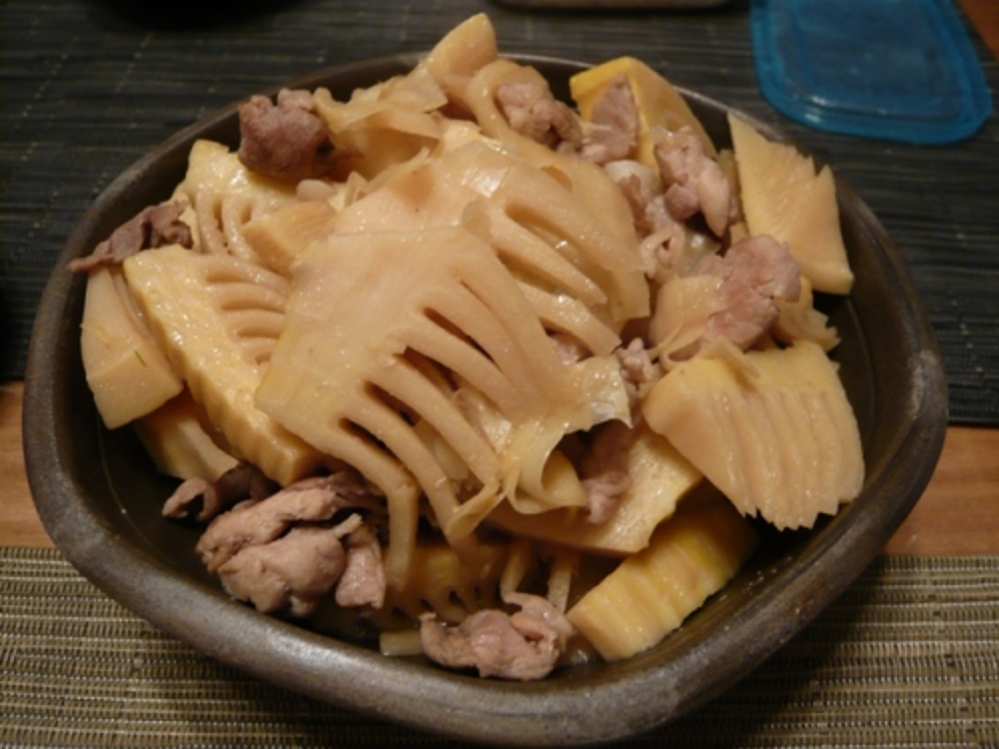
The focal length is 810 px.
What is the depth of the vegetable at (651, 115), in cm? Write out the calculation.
Opposite edges: (595, 66), (713, 157)
Actual span ~ 6.4 cm
Span in the image = sqrt((713 - 595)**2 + (157 - 66)**2) = 149 px
Depth = focal length * actual span / span in the image = 810 * 6.4 / 149 = 34.8 cm
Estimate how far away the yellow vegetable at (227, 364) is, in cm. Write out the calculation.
Opposite edges: (168, 245), (303, 477)
Actual span ~ 8.7 cm
Span in the image = sqrt((303 - 168)**2 + (477 - 245)**2) = 268 px
Depth = focal length * actual span / span in the image = 810 * 8.7 / 268 = 26.3 cm
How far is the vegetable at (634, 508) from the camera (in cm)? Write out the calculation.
Opposite edges: (512, 533), (671, 446)
Actual span ~ 5.6 cm
Span in the image = sqrt((671 - 512)**2 + (533 - 446)**2) = 181 px
Depth = focal length * actual span / span in the image = 810 * 5.6 / 181 = 25.1 cm
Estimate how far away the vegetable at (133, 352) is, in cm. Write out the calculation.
Opposite edges: (90, 273), (164, 403)
Actual span ~ 5.2 cm
Span in the image = sqrt((164 - 90)**2 + (403 - 273)**2) = 150 px
Depth = focal length * actual span / span in the image = 810 * 5.2 / 150 = 28.1 cm
